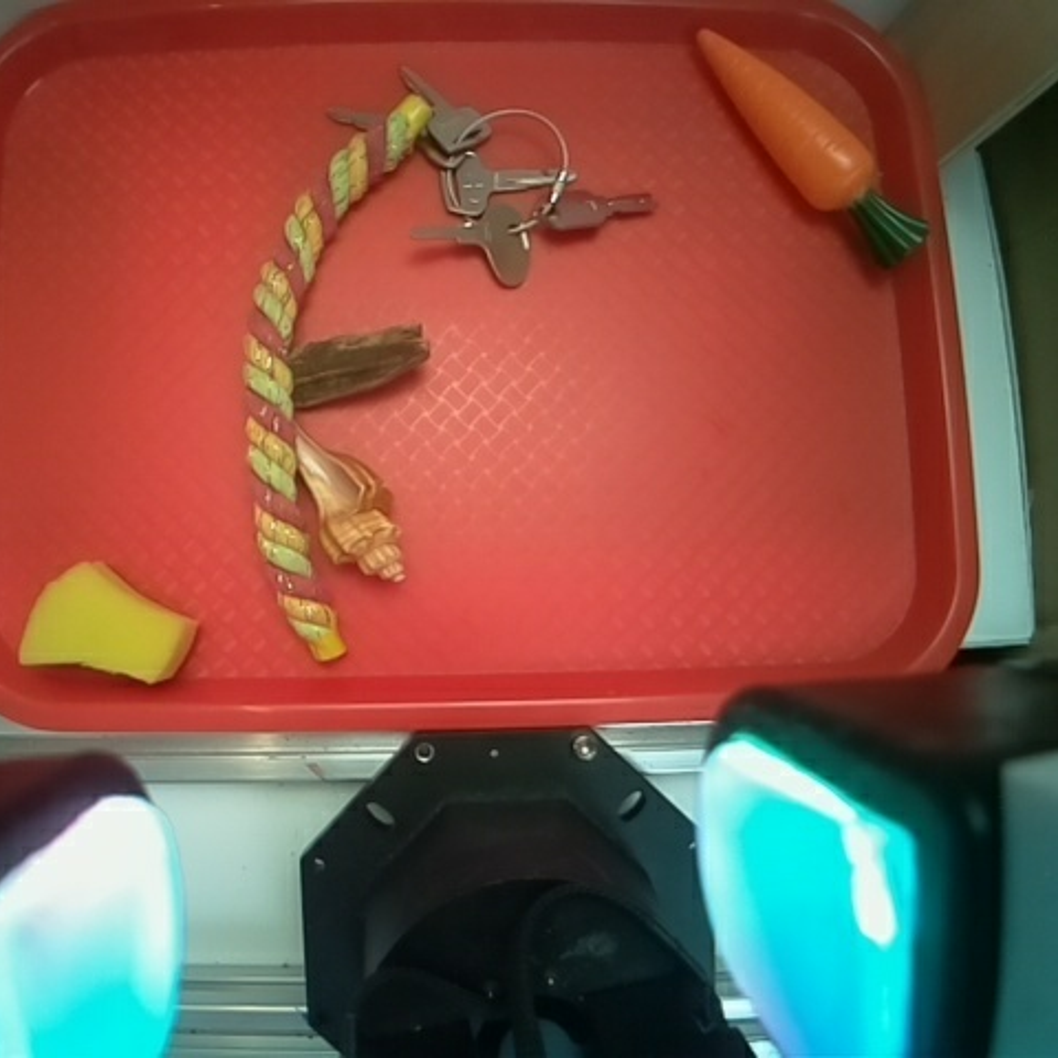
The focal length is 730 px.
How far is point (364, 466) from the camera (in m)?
0.279
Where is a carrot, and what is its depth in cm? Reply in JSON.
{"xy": [794, 124], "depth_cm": 28.0}
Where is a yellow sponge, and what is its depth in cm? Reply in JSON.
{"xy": [104, 624], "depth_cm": 26.1}
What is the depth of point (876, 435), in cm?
29.3
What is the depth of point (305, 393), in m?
0.272
